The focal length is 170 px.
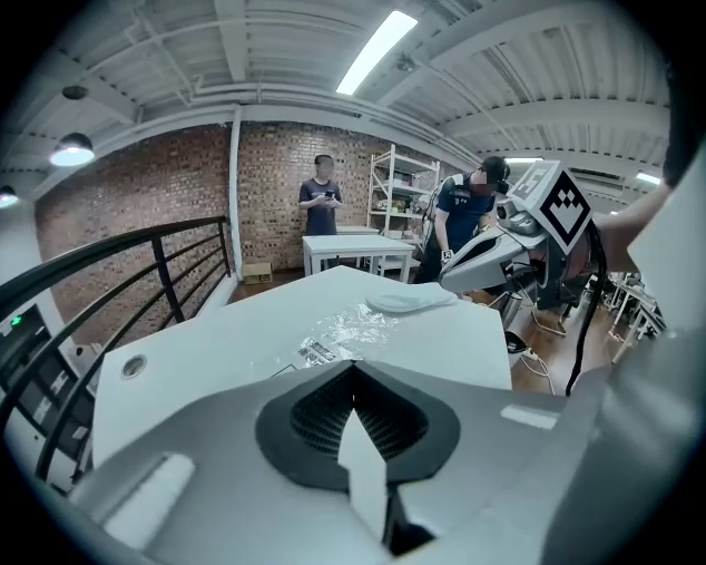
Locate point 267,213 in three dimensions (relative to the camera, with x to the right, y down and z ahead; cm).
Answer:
(-127.5, -103.1, 225.4)

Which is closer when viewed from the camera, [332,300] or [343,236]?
[332,300]

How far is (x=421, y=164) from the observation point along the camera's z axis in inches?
86.06

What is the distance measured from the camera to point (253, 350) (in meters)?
0.264

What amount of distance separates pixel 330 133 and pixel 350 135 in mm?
341

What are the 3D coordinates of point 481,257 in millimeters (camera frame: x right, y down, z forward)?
(147, -27, 164)

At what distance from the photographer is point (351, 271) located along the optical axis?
660mm

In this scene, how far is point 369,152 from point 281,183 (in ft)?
5.157

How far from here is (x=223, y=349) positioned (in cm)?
25.3

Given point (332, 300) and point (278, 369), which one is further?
point (332, 300)

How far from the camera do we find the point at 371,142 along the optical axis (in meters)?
2.373

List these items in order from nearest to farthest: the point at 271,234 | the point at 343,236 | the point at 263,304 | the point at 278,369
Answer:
the point at 278,369, the point at 263,304, the point at 343,236, the point at 271,234

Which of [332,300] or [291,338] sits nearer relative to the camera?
[291,338]

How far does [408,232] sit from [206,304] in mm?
3055

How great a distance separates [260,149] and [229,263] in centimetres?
175.6

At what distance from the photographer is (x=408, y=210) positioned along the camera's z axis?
2.638 m

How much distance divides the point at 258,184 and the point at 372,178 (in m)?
1.826

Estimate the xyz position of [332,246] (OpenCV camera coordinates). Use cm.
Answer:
(-13.6, -23.6, 109.0)

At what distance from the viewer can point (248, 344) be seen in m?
0.274

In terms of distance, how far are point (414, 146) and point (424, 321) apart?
360.6 centimetres

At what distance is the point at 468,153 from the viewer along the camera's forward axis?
8.205 feet

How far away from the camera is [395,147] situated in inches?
99.91

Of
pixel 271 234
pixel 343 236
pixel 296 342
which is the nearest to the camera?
pixel 296 342
